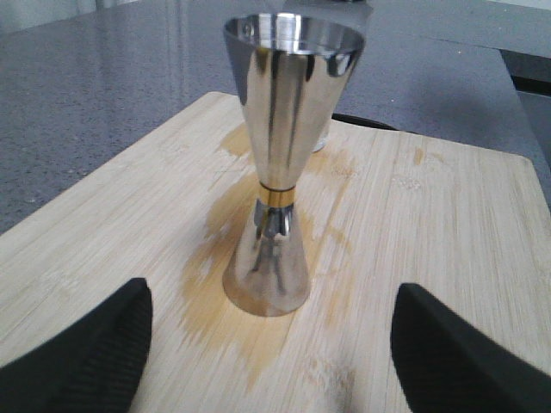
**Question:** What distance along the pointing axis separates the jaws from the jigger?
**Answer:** 2.7 cm

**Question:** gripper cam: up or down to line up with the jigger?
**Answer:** up

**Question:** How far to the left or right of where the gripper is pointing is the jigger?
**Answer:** 0.6 cm to the right

